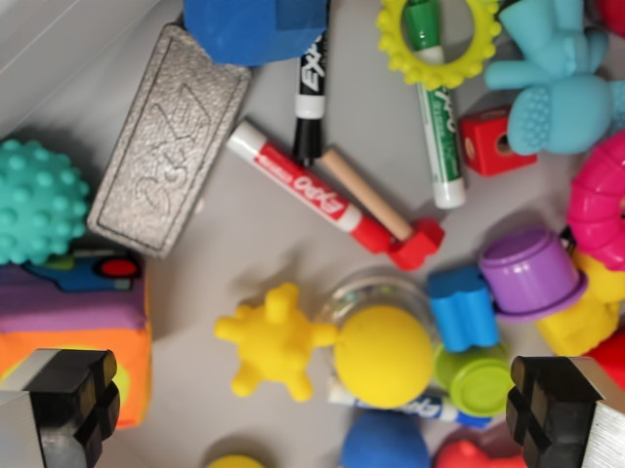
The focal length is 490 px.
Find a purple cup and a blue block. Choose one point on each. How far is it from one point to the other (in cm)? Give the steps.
Purple cup: pixel (532, 277), depth ≈ 28.9 cm
Blue block: pixel (461, 302), depth ≈ 31.0 cm
Gap in the image plane ≈ 3.9 cm
Depth gap = 31.0 - 28.9 = 2.1 cm
Straight-line distance = sqrt(gap in the image plane^2 + depth gap^2) = sqrt(3.9^2 + 2.1^2) = 4.4 cm
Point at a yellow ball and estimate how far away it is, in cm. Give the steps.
Position in the image: (383, 350)
Edge pixels: (348, 320), (420, 392)
Size in pixels = sqrt((420 - 348)^2 + (392 - 320)^2) = 102 px
Physical size ≈ 6.2 cm
Depth = focal length * physical size / size in pixels = 490 * 6.2 / 102 = 29.8 cm
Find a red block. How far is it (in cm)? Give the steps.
Position in the image: (489, 155)
Edge pixels: (486, 111), (505, 172)
Size in pixels = sqrt((505 - 486)^2 + (172 - 111)^2) = 64 px
Physical size ≈ 3.7 cm
Depth = focal length * physical size / size in pixels = 490 * 3.7 / 64 = 28.3 cm
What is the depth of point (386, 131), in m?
0.302
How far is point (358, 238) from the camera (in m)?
0.316
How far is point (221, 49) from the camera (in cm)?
23.2
